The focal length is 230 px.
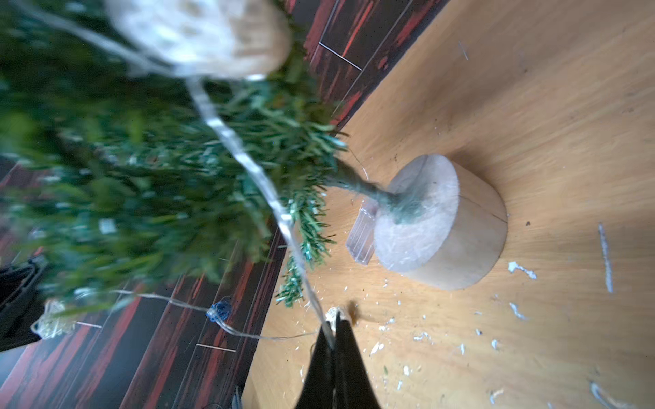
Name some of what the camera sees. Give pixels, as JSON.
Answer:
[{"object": "string lights", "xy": [248, 166]}]

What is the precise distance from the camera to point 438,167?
171mm

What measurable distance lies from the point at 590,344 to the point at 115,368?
0.887 metres

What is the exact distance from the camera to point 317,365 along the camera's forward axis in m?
0.071

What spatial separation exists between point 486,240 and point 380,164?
235mm

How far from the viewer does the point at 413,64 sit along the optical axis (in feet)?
1.292

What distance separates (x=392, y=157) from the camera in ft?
1.126

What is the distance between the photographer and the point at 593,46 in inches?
6.05

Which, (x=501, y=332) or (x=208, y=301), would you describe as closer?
(x=501, y=332)

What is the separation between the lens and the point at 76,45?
0.061 metres

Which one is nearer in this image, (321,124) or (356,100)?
(321,124)

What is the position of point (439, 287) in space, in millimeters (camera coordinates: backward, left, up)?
(-180, -85, -62)

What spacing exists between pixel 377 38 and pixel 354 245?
16.27 inches

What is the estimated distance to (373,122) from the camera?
1.539 ft

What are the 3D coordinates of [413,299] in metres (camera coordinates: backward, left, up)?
(-0.213, -0.077, -0.084)

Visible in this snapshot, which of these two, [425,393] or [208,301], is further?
[208,301]

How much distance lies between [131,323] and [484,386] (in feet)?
2.672

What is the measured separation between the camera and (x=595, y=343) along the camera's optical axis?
0.108 meters
